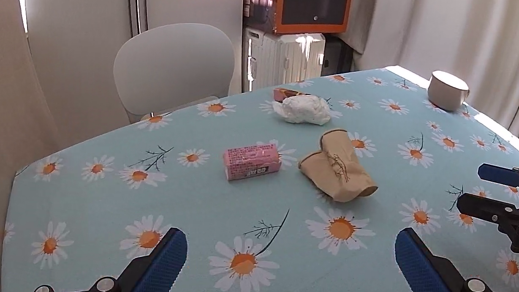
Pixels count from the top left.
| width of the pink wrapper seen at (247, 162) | 3.4 centimetres |
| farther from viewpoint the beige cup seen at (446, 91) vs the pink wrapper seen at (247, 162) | The beige cup |
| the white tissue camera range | 38.3 centimetres |
